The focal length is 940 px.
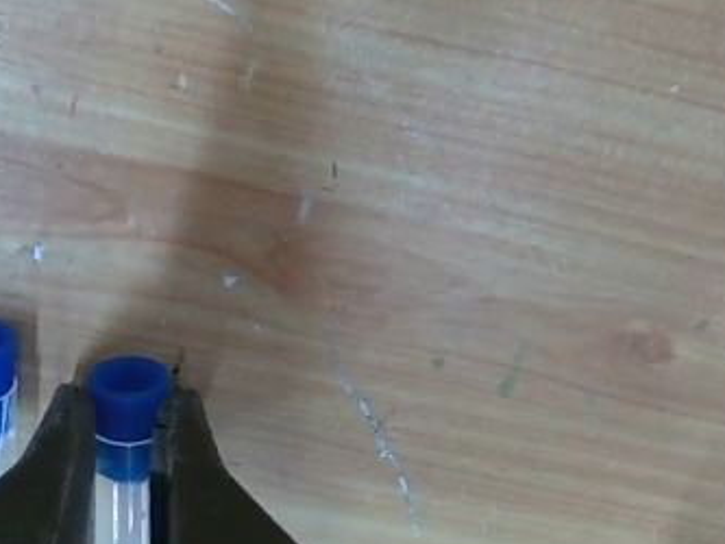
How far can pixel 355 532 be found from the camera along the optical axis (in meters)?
0.161

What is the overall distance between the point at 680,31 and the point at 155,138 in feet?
0.235

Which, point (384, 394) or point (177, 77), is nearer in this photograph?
point (177, 77)

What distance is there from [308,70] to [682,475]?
90 mm

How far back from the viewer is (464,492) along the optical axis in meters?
0.161

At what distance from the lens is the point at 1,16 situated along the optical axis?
4.78 inches

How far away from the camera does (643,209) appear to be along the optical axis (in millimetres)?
144

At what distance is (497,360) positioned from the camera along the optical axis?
0.151 metres

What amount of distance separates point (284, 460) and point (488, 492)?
34mm

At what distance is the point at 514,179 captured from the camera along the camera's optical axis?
5.51 inches

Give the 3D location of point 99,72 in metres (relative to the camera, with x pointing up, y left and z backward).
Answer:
(0.028, 0.037, -0.126)

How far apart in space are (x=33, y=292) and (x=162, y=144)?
3.1 centimetres

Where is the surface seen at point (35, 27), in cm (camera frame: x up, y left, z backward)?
(3.4, 4.5, -12.3)

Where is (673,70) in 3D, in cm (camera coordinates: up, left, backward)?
(2.7, -4.1, -13.7)

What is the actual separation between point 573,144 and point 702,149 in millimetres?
18

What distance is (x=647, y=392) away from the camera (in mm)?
156

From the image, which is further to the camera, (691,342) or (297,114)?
(691,342)

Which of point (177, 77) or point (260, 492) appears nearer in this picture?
point (177, 77)

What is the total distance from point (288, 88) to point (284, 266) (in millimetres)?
27

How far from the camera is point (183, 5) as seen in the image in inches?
4.91

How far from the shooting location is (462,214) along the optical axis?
141 mm
